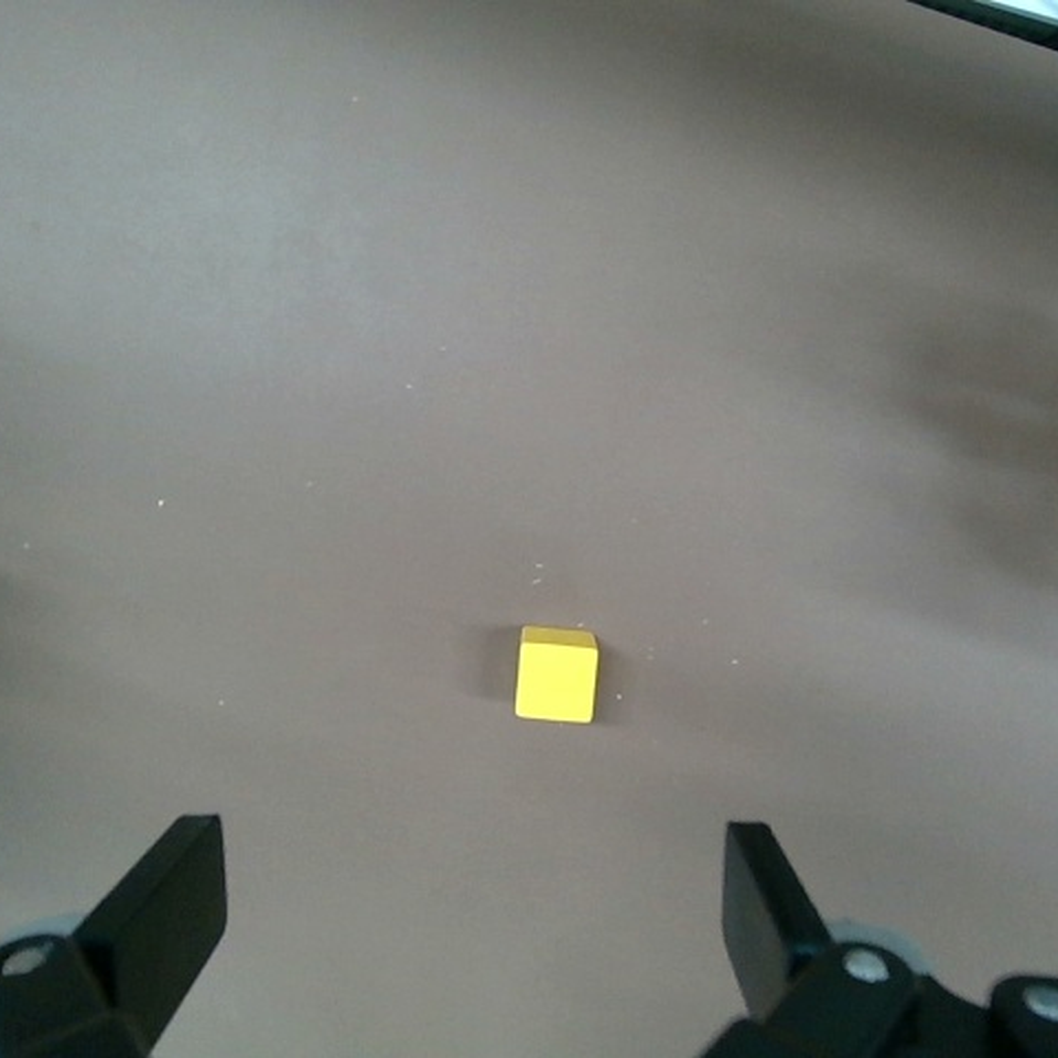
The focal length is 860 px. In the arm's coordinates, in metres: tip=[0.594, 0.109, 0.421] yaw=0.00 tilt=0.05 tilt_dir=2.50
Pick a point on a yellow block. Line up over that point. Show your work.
Yellow block: at (556, 655)
Going straight down, the gripper lands at: (542, 566)
Error right in the picture ≈ 0.009 m
Error up in the picture ≈ -0.050 m
Picture right, in the arm's axes = (cos(yaw), sin(yaw)) = (cos(0.00), sin(0.00)) = (1.000, 0.000)
Picture up, in the arm's axes = (-sin(yaw), cos(yaw)) = (0.000, 1.000)
Move = error right × picture right + error up × picture up = 0.009 × (1.000, 0.000) + (-0.050) × (0.000, 1.000) = (0.009, -0.050) m
Goal = tip + move = (0.594, 0.109) + (0.009, -0.050) = (0.603, 0.059) m
Length of the move = √(0.009² + (-0.050)²) = 0.051 m
Lined up before moving (within 0.02 m)? 0.051 ≥ 0.02, so no
